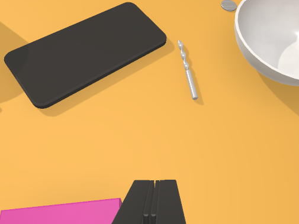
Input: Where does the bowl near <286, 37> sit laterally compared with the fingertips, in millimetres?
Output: My estimate is 153 millimetres to the right.
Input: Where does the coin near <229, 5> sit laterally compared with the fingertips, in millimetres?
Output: My estimate is 86 millimetres to the right.
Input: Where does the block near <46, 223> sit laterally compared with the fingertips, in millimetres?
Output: My estimate is 67 millimetres to the left.
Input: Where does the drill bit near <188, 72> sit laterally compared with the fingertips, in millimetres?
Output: My estimate is 27 millimetres to the right.
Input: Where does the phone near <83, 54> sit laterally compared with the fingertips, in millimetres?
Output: My estimate is 82 millimetres to the left.
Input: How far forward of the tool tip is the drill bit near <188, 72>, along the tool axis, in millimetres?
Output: 151 millimetres along the approach axis.
